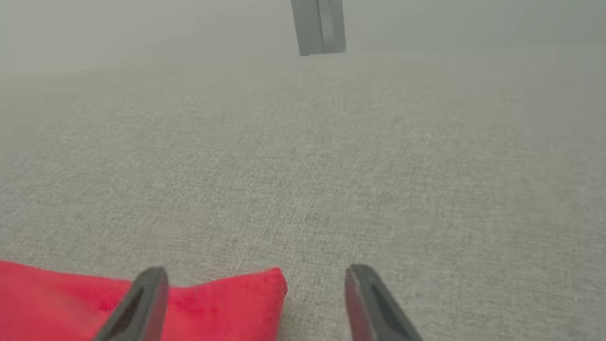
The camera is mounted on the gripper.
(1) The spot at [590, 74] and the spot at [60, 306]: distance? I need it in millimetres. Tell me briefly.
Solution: Around 323 mm.
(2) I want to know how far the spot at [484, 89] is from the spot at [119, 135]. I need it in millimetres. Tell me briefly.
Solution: Looks like 248 mm.
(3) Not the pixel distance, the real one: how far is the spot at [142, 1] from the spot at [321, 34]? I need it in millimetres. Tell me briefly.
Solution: Looks like 307 mm.
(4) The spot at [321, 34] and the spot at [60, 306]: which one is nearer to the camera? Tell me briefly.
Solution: The spot at [60, 306], I think.
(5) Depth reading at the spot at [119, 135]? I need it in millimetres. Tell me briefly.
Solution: Its depth is about 318 mm.
